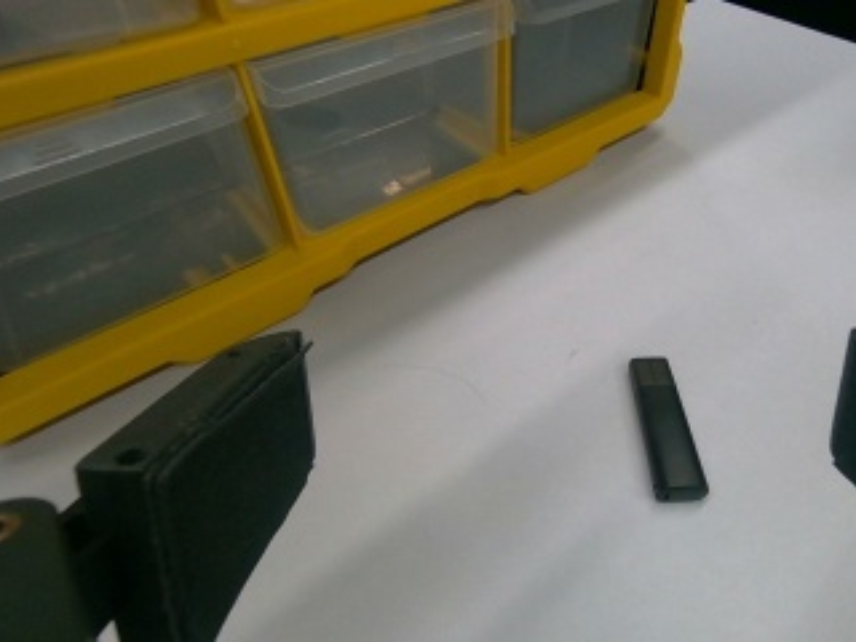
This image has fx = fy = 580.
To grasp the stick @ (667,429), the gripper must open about 1.7 centimetres.
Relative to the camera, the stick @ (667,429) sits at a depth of 21.4 centimetres.
